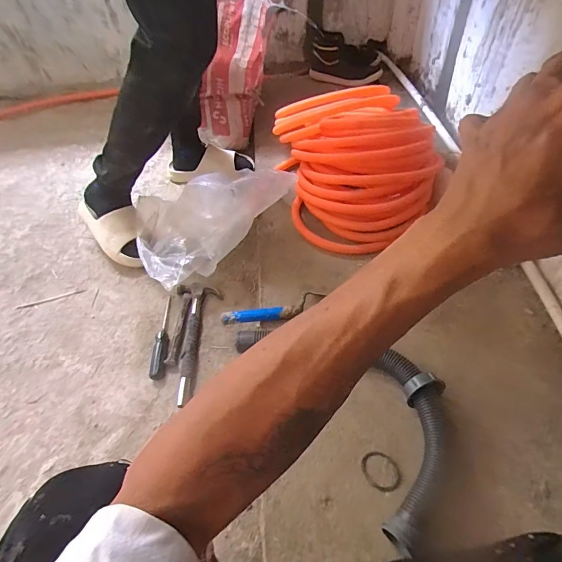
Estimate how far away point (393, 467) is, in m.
0.581
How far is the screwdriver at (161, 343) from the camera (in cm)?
80.8
